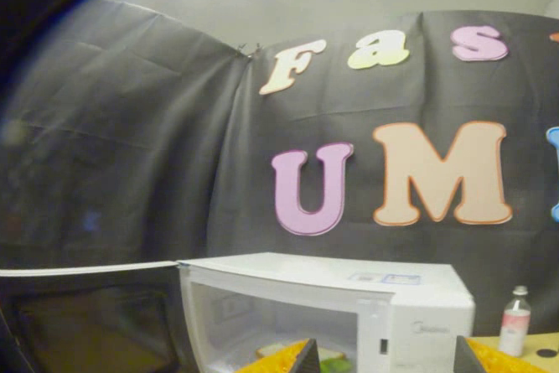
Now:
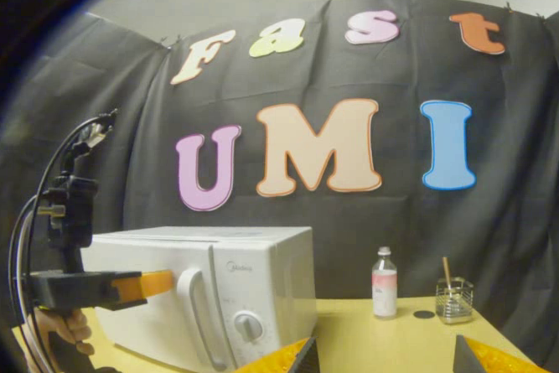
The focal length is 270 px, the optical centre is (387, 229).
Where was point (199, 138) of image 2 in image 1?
[300, 155]
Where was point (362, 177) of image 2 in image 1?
[492, 208]
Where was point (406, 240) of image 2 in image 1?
[532, 276]
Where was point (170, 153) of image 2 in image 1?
[265, 169]
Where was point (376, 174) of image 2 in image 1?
[507, 206]
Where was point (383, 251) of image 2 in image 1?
[519, 290]
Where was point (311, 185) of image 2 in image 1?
[437, 215]
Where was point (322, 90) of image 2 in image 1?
[441, 109]
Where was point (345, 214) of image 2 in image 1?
[470, 248]
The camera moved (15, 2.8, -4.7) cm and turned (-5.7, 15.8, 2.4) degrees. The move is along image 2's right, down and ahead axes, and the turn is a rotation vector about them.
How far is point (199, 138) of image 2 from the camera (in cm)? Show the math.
Same point in image 1: (300, 155)
Lens distortion: too large to triangulate
Depth by eye ≈ 69.4 cm
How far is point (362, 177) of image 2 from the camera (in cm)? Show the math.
Same point in image 1: (492, 208)
Lens distortion: too large to triangulate
Depth by eye ≈ 72.5 cm
